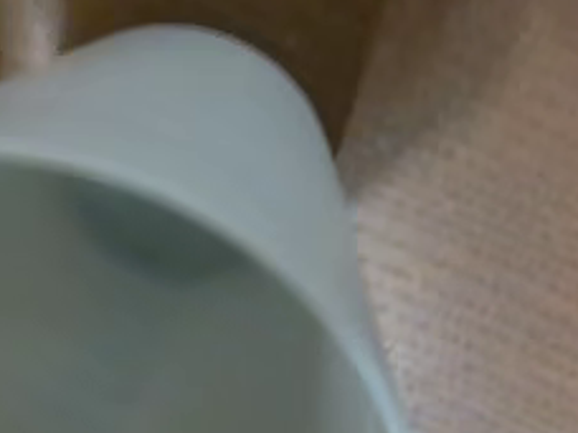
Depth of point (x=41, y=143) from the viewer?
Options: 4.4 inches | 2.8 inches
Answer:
2.8 inches
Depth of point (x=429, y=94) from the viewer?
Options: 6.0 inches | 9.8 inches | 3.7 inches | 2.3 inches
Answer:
6.0 inches
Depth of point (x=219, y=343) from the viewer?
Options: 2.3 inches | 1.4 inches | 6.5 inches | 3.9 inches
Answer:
6.5 inches
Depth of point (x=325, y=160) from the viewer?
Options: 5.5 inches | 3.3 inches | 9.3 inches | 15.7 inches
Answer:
5.5 inches
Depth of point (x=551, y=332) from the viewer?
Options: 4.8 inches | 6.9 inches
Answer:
6.9 inches
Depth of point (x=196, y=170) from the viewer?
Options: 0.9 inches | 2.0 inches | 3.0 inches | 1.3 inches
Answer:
3.0 inches
